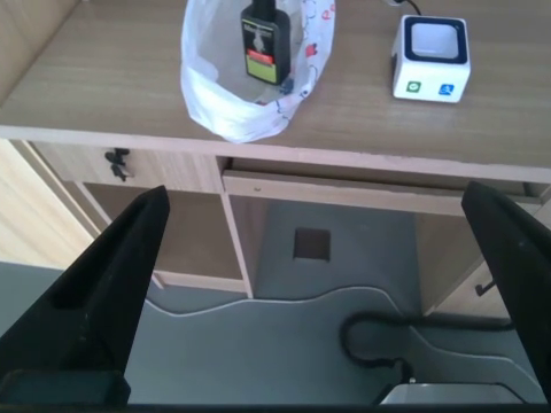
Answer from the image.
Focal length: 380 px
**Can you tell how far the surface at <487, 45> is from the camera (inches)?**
24.9

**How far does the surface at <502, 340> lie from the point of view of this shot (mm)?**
1063

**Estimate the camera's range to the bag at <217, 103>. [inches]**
17.5

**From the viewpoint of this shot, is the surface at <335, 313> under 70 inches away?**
yes

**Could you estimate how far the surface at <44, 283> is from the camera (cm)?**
120.0

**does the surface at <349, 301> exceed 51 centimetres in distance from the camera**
yes

